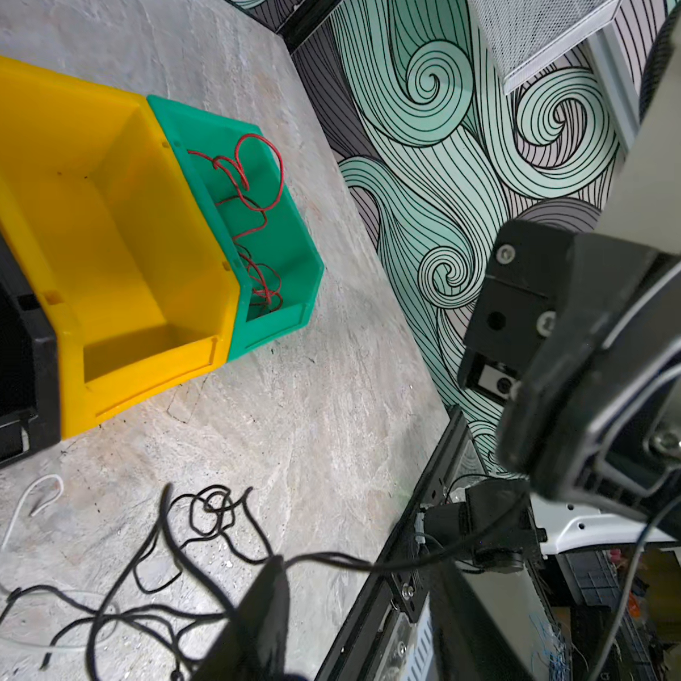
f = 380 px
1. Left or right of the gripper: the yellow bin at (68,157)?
Left
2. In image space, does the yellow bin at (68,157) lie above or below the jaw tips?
Above
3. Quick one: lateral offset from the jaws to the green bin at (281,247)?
7.3 cm to the left
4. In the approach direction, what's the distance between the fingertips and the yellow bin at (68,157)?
23.8 cm
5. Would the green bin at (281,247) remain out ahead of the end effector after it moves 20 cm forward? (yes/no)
Yes
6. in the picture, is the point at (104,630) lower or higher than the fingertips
Lower
